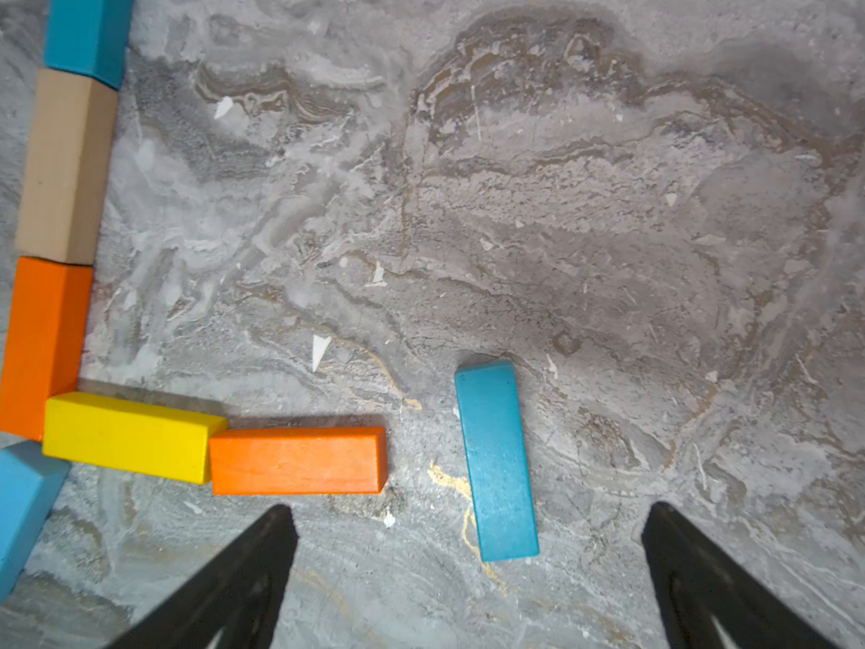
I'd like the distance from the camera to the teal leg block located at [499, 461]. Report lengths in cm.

18.0 cm

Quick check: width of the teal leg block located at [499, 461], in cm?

2.9 cm

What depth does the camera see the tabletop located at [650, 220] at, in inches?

7.3 in

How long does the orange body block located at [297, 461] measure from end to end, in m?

0.092 m

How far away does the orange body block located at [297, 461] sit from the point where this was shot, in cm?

18.7 cm

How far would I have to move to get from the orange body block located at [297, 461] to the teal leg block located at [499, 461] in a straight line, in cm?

10.3 cm

